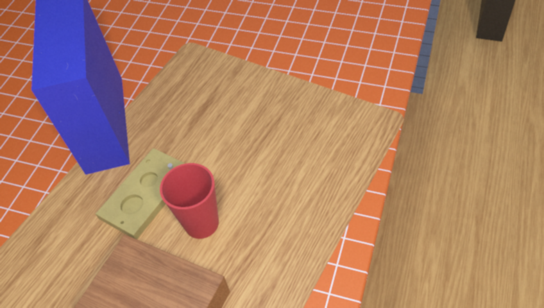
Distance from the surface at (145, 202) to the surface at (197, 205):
0.14 m
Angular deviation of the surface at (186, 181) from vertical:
6 degrees
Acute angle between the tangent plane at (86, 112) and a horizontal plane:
90 degrees
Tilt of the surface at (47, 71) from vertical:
90 degrees
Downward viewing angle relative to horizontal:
53 degrees
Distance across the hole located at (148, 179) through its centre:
0.03 m
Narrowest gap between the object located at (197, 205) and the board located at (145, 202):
0.04 m
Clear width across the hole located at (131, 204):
0.03 m
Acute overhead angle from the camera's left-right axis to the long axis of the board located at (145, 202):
59 degrees
